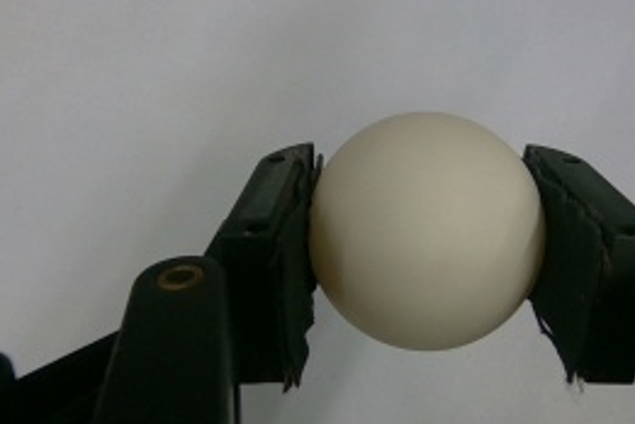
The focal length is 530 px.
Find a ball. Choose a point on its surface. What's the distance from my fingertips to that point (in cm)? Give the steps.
Where the fingertips would meet: pixel (414, 205), depth ≈ 11.4 cm
Ball: pixel (424, 213), depth ≈ 8.0 cm
Ahead = object depth − fingertip depth = 8.0 − 11.4 = -3.4 cm
Right of the fingertips ≈ -0.1 cm
Down from the fingertips ≈ -0.1 cm
Total distance = √(ahead² + right² + down²) = √((-3.4)² + (-0.1)² + (-0.1)²) = 3.4 cm
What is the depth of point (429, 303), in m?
0.081
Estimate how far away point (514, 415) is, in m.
0.196
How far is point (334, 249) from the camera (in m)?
0.087
